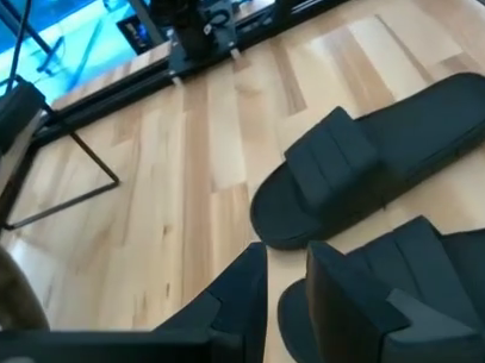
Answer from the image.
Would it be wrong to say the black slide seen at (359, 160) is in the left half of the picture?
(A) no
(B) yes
B
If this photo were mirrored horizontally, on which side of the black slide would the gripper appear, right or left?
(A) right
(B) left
A
